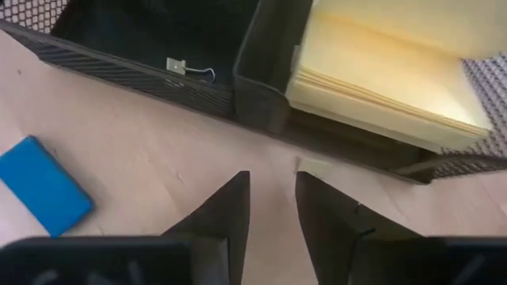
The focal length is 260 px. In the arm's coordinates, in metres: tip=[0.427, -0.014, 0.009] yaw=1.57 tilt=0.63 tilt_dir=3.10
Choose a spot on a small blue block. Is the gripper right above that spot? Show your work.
Small blue block: pixel (44, 187)
Going straight down, the gripper lands at: (272, 189)
Offset right in the picture ≈ -0.104 m
Offset up in the picture ≈ 0.000 m
Picture right, in the arm's axes = (cos(yaw), sin(yaw)) = (cos(1.57), sin(1.57)) = (0.001, 1.000)
Picture up, in the arm's axes = (-sin(yaw), cos(yaw)) = (-1.000, 0.001)
Move = offset right × picture right + offset up × picture up = -0.104 × (0.001, 1.000) + 0.000 × (-1.000, 0.001) = (0.000, -0.104) m
Target = tip + move = (0.427, -0.014) + (0.000, -0.104) = (0.427, -0.118) m
Length of the move = √(0.000² + (-0.104)²) = 0.104 m
Lined up (within 0.02 m)? 0.104 ≥ 0.02, so no
